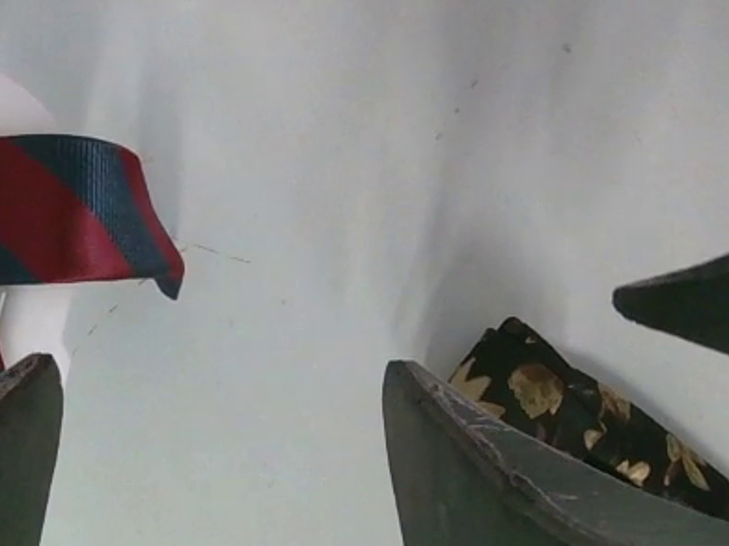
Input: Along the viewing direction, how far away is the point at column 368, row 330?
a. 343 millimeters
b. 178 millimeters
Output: a
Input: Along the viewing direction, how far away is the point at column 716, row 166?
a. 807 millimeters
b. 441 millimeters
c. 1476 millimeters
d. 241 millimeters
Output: b
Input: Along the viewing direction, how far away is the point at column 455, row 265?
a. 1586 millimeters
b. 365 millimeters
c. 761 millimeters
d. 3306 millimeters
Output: b
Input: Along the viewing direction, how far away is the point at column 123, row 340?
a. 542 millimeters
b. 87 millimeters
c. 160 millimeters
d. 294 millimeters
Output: d
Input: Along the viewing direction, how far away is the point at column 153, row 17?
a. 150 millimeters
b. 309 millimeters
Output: b
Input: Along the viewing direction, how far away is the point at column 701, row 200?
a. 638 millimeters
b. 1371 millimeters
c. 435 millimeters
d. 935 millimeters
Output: c
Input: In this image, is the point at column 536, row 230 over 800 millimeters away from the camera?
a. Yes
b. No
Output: b
